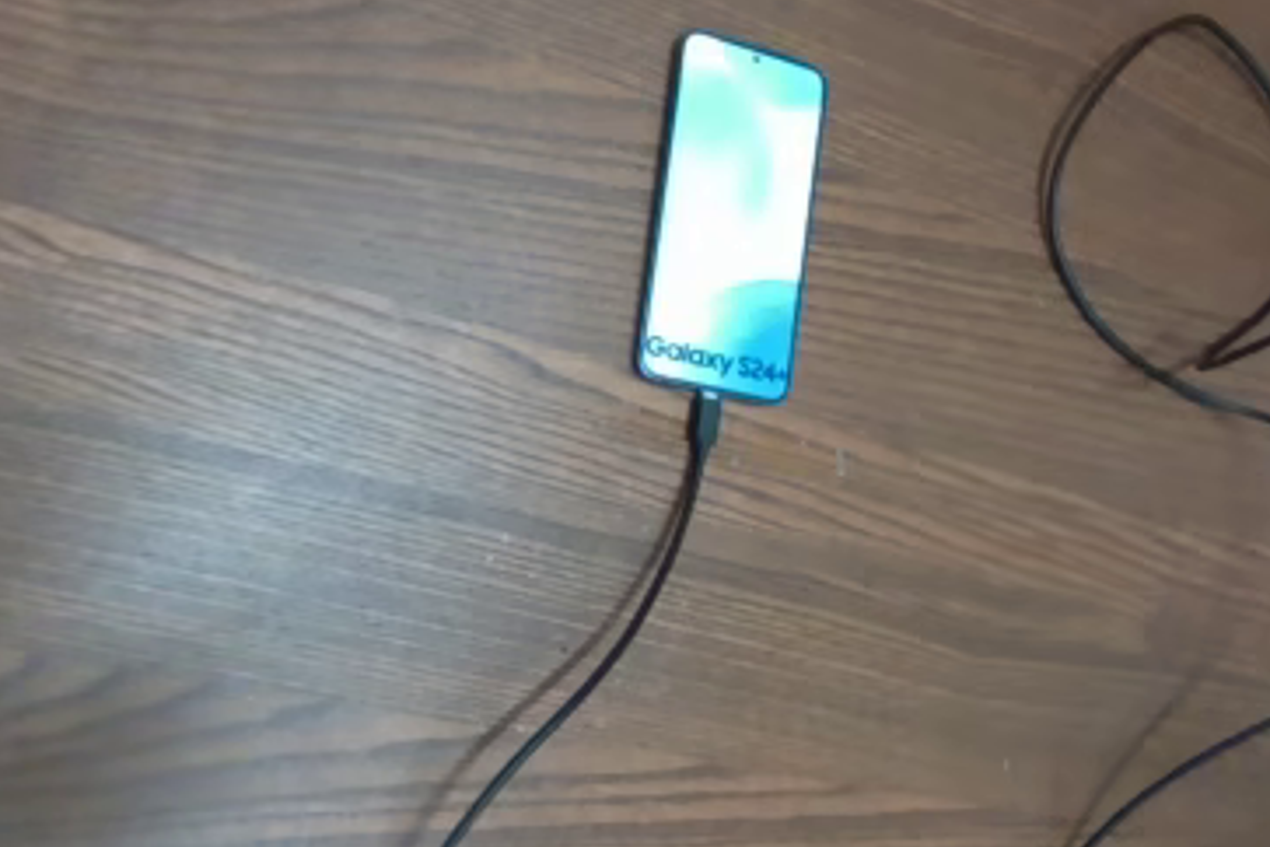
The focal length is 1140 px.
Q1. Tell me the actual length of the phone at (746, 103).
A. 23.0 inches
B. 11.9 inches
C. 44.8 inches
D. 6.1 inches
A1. D.

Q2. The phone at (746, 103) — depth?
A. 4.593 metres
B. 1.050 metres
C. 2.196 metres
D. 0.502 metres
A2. D.

